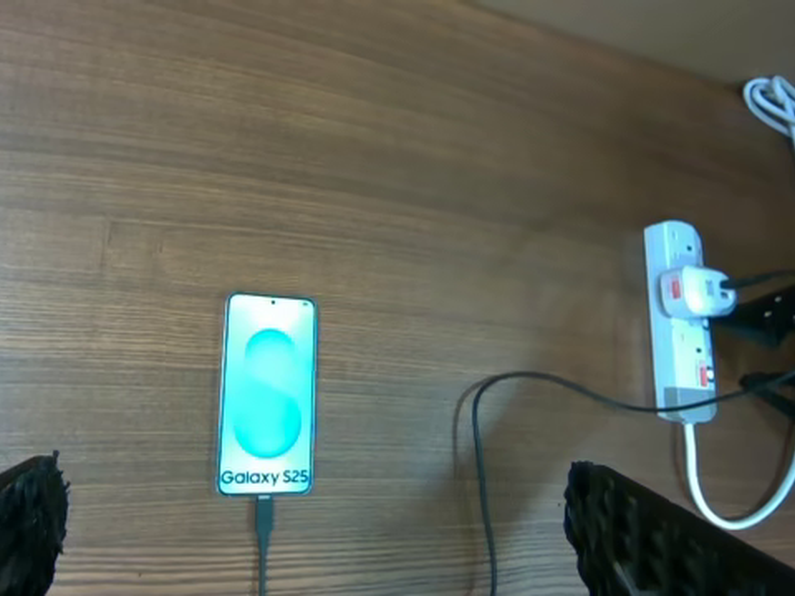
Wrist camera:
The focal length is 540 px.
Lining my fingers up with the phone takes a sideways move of 0.04 m to the left.
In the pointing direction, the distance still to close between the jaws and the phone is 0.25 m.
